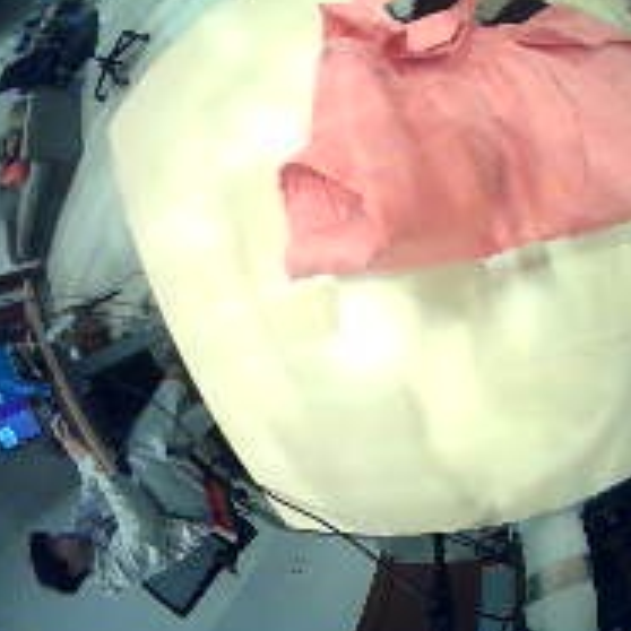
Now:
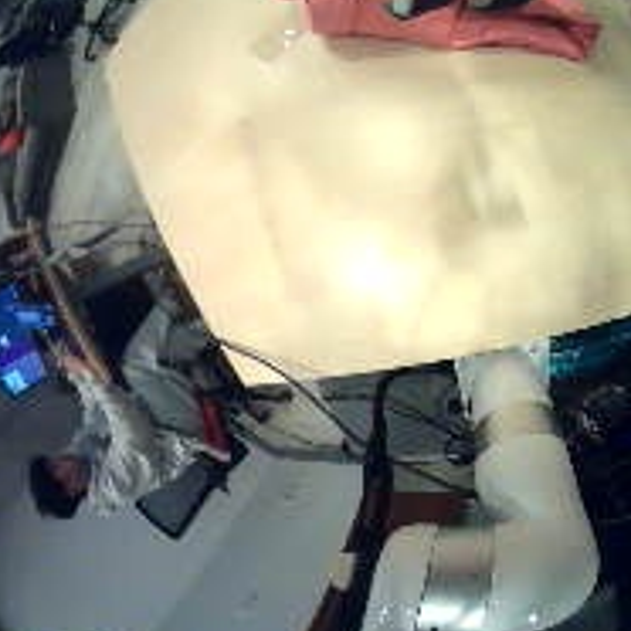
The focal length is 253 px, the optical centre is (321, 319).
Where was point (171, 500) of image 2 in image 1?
[177, 578]
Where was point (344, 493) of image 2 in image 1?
[354, 568]
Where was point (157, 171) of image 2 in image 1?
[184, 306]
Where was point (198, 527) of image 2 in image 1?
[205, 604]
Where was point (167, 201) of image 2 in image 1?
[200, 347]
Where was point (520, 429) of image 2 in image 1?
[565, 583]
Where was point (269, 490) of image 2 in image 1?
[276, 561]
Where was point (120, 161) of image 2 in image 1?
[124, 215]
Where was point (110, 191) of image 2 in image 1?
[112, 245]
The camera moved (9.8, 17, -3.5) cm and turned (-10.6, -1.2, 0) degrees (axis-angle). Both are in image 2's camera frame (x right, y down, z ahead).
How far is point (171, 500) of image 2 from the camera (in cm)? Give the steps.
Match in image 1: (177, 578)
Lens distortion: too large to triangulate
Estimated depth ≈ 99.8 cm
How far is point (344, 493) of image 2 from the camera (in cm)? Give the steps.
Match in image 1: (354, 568)
Lens distortion: too large to triangulate
Estimated depth ≈ 140.0 cm
